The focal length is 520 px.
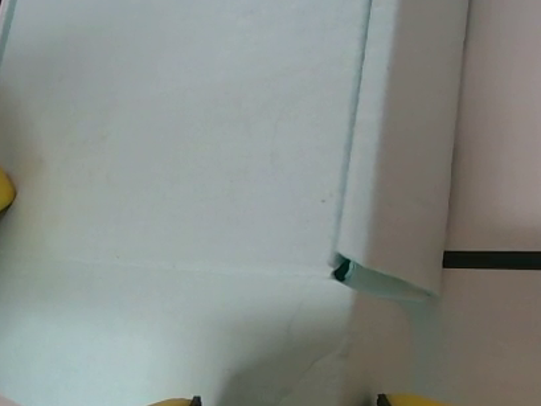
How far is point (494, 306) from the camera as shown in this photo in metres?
0.110

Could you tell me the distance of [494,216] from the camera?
11.5 centimetres

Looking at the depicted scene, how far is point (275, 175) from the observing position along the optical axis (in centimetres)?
10.3

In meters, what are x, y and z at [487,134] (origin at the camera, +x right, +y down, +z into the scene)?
(0.050, -0.016, 0.121)

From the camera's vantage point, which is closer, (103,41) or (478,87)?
(478,87)

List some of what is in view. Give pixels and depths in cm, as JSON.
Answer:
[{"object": "box", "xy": [185, 134], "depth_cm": 12.0}]

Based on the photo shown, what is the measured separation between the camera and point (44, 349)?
131 millimetres

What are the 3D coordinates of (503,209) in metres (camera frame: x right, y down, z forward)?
(0.051, 0.002, 0.114)

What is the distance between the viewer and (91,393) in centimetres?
11.6

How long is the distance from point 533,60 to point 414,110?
1.47 inches

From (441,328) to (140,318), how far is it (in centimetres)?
6.7

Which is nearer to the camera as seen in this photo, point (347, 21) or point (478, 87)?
point (347, 21)

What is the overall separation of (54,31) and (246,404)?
0.434 feet

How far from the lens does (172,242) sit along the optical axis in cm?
11.4

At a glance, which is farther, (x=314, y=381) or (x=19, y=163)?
(x=19, y=163)

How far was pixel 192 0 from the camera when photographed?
0.427 ft

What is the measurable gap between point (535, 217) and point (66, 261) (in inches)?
4.43

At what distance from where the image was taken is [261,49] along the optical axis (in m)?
0.113
